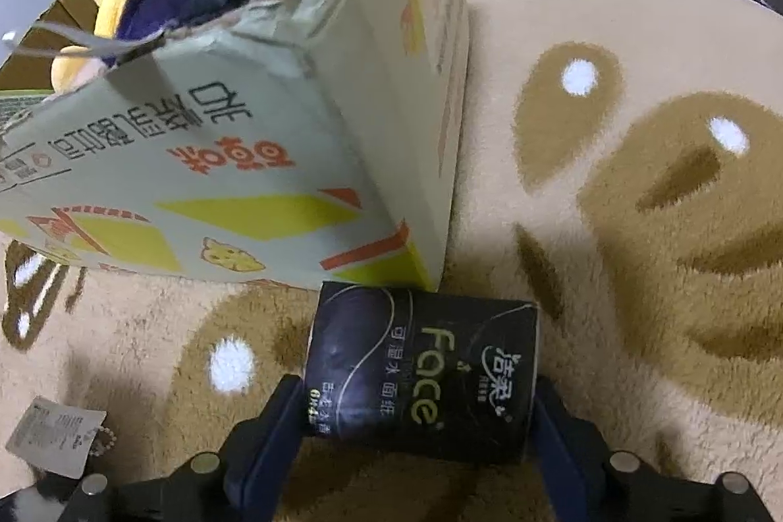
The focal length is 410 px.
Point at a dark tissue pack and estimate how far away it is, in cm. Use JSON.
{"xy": [410, 371], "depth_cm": 10.7}
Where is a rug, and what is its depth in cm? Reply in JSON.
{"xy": [714, 204], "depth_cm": 12.6}
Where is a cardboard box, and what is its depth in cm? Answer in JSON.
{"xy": [282, 139], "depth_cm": 5.8}
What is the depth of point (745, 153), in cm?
13.0
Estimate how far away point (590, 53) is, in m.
0.168
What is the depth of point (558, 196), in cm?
14.1
